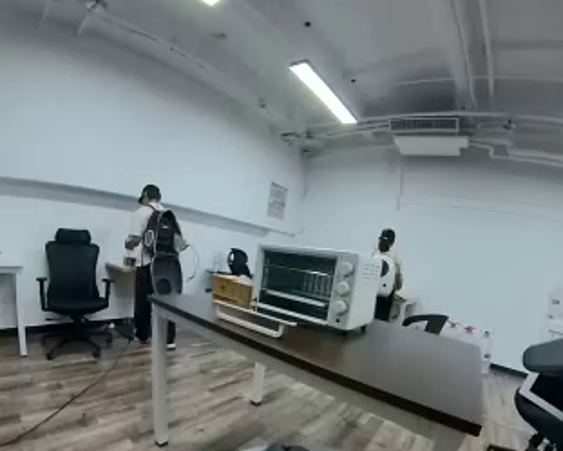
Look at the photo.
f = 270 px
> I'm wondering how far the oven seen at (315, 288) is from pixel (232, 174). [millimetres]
3286 mm.
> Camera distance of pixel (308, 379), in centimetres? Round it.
56 cm.
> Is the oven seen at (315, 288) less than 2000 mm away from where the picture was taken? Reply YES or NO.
YES.
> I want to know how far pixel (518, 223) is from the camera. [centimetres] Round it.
307 cm.
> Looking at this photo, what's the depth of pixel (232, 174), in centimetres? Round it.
397 cm.
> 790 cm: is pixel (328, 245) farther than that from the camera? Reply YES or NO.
NO.
